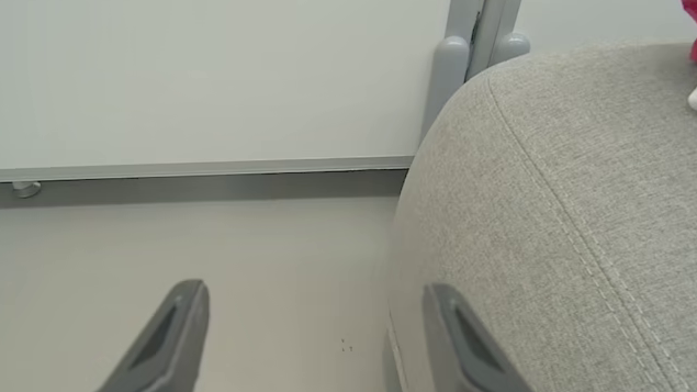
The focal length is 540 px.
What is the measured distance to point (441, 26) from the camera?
0.639 meters

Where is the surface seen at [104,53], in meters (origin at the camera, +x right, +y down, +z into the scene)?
(-0.272, -0.160, 0.612)

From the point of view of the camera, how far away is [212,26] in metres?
0.609

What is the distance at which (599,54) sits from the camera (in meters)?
0.354

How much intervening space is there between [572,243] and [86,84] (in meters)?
0.576

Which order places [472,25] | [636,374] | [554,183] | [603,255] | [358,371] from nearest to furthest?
1. [636,374]
2. [603,255]
3. [554,183]
4. [358,371]
5. [472,25]

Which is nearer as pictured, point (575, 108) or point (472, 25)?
point (575, 108)

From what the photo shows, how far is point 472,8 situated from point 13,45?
0.504m

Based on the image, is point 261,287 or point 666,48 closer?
point 666,48

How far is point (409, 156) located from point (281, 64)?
20.5 centimetres

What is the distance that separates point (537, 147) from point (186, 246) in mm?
519

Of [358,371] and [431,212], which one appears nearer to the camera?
[431,212]

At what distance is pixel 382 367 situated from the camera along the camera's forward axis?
55.9cm

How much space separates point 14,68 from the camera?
60.7cm

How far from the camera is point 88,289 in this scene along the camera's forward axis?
2.068 ft

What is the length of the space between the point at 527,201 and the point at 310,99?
434 mm

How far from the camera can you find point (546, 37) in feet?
2.178

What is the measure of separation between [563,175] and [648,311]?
0.086 metres

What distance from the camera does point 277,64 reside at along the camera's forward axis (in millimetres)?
641

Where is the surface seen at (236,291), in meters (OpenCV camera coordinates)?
(-0.136, 0.115, 0.641)

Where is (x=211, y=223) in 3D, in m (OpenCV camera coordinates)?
(-0.191, 0.037, 0.743)

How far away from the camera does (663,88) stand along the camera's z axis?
11.98 inches

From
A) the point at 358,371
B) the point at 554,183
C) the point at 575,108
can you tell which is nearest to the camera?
the point at 554,183
